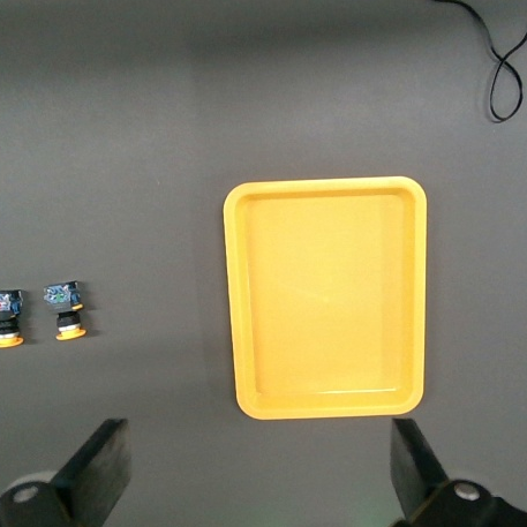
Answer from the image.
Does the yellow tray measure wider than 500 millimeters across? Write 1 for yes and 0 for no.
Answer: 0
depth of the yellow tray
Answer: About 623 millimeters
